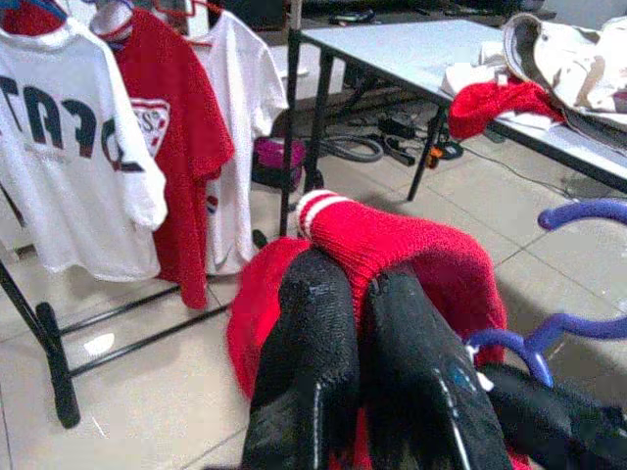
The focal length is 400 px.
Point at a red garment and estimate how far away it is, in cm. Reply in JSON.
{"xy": [475, 107], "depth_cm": 68.3}
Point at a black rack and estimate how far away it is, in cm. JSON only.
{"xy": [57, 366], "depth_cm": 93.1}
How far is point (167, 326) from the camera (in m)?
1.078
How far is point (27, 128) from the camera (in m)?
0.644
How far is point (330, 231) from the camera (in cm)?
8.3
